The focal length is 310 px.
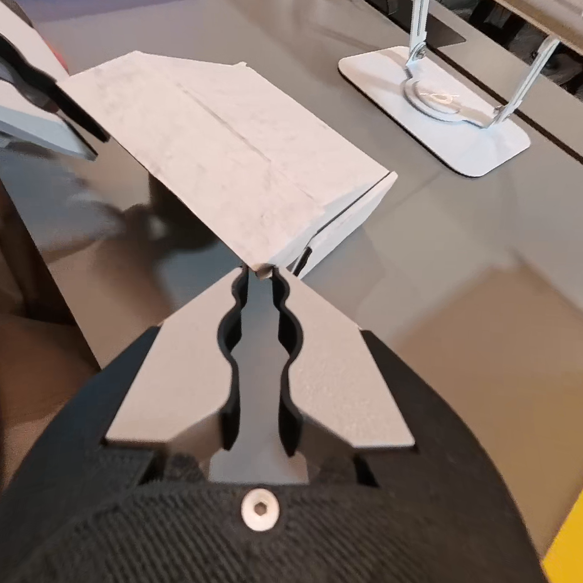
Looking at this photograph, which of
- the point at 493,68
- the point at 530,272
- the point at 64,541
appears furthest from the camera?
the point at 493,68

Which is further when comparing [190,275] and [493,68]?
[493,68]

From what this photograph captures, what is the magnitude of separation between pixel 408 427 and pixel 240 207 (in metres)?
0.115

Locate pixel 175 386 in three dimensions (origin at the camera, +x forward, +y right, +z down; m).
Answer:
(0.073, -0.029, 0.023)

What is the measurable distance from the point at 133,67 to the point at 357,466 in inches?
8.64

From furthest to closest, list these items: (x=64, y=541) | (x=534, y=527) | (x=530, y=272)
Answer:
(x=530, y=272), (x=534, y=527), (x=64, y=541)

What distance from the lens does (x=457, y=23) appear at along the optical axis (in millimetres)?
581

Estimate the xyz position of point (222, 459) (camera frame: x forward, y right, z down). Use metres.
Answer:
(0.163, -0.038, 0.091)

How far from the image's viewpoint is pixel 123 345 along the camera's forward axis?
175 mm

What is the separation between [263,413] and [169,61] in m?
0.220

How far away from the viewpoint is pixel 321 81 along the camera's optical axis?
0.375 metres

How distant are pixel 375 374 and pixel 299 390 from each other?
0.068 ft

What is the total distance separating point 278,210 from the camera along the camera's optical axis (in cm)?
15.1

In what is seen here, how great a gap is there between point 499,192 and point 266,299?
29.9 cm

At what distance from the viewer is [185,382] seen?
0.242 feet

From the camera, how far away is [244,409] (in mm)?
179

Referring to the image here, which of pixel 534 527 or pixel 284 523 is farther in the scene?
pixel 534 527

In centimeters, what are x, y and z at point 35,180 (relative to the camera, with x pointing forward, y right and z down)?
(20.9, -18.7, -8.1)

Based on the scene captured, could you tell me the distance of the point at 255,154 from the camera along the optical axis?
165 mm

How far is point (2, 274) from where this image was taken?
0.254m

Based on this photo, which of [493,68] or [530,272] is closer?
[530,272]

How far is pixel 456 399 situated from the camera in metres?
0.222

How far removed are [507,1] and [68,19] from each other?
408 millimetres
